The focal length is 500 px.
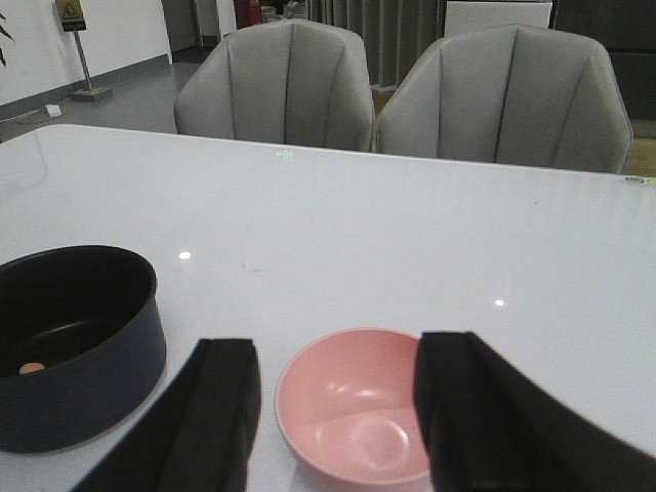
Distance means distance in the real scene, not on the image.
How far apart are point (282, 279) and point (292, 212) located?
0.162 metres

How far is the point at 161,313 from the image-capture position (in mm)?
523

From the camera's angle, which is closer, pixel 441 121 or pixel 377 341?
pixel 377 341

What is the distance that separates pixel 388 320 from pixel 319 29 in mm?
895

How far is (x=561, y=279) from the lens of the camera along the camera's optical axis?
1.820 feet

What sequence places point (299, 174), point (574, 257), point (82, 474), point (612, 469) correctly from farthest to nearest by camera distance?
point (299, 174) > point (574, 257) > point (82, 474) > point (612, 469)

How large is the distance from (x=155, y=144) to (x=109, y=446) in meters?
0.695

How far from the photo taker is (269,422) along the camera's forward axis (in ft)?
1.307

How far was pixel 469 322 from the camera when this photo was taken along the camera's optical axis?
0.498 meters

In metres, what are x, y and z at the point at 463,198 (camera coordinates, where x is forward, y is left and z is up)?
(0.732, -0.201, 0.052)

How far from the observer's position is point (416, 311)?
515mm

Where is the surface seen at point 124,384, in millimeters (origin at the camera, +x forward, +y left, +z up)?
(391, 154, -116)

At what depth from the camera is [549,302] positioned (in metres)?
0.520

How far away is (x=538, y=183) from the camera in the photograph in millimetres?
765

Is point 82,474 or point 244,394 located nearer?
point 244,394

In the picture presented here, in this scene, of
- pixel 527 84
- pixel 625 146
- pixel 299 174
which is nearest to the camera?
pixel 299 174

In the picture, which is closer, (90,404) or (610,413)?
(90,404)

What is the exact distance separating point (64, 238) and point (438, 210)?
50.3 centimetres

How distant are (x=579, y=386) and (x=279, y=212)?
430 millimetres

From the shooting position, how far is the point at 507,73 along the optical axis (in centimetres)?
106.9

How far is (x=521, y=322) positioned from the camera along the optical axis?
496 millimetres

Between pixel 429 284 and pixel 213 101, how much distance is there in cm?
84.7

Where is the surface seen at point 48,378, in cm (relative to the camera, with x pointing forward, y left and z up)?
(34.3, 18.6, -9.7)
